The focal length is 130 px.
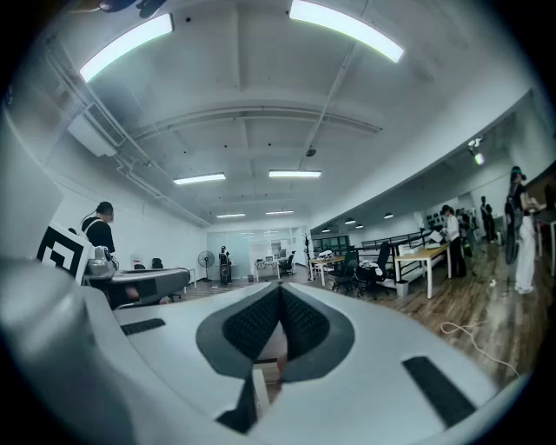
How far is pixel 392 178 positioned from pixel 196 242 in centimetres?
678.5

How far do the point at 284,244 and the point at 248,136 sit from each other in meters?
4.483

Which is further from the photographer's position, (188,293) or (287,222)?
(287,222)

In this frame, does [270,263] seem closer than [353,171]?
No

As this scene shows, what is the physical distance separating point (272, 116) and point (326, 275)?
4.904m

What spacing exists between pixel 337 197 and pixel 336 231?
2355mm

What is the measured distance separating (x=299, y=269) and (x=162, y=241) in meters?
5.633

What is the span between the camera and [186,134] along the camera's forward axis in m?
1.991

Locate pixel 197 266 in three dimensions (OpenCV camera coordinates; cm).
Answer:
(-351.9, 199.4, 485.9)

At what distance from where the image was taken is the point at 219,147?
256.0 cm

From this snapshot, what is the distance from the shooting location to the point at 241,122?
196.0 cm

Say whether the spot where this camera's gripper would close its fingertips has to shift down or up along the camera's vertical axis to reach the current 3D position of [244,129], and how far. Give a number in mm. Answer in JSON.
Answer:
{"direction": "up", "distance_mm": 1748}

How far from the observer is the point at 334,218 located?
4.407 meters

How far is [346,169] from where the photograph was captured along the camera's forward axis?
3350mm

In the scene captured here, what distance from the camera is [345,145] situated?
2.736 m

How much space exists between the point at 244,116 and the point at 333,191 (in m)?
3.442

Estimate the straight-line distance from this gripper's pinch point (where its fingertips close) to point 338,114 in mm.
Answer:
2760

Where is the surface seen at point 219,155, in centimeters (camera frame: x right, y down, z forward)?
(-146.4, -154.7, 279.4)

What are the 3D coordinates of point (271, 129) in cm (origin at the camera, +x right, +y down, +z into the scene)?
(-17.8, -178.9, 231.4)

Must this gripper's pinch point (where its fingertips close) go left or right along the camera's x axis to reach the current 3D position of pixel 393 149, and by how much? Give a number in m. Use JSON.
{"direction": "right", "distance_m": 2.150}

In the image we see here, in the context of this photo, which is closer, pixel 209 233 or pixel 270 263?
pixel 270 263

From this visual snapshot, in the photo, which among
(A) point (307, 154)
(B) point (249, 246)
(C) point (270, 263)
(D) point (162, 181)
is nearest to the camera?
(A) point (307, 154)

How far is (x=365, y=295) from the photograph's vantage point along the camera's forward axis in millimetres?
2160

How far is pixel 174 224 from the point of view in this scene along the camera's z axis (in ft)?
12.546

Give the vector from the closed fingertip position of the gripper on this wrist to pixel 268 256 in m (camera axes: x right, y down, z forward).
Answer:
(-0.498, 1.467, 5.098)

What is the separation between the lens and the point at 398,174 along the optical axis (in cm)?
186.0

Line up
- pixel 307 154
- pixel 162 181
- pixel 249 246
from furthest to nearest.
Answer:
1. pixel 249 246
2. pixel 162 181
3. pixel 307 154
